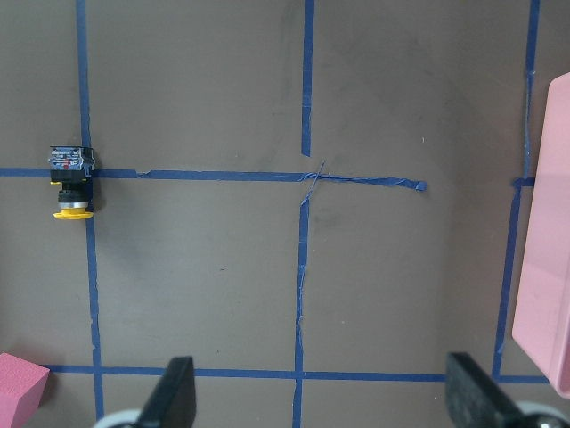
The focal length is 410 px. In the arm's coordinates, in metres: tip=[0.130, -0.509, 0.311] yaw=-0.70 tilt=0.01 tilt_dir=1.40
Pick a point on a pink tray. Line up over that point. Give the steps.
Pink tray: at (541, 329)
Where the gripper would land: (301, 240)
Error right in the picture ≈ 0.242 m
Error up in the picture ≈ -0.087 m
Picture right, in the arm's axes = (cos(yaw), sin(yaw)) = (cos(-0.70), sin(-0.70)) = (0.765, -0.644)
Picture up, in the arm's axes = (-sin(yaw), cos(yaw)) = (0.644, 0.765)
Move = error right × picture right + error up × picture up = 0.242 × (0.765, -0.644) + (-0.087) × (0.644, 0.765) = (0.129, -0.222) m
New position = tip + move = (0.130, -0.509) + (0.129, -0.222) = (0.259, -0.731) m
Distance to move = √(0.129² + (-0.222)²) = 0.257 m
Lined up before the move (within 0.02 m)? 0.257 ≥ 0.02, so no
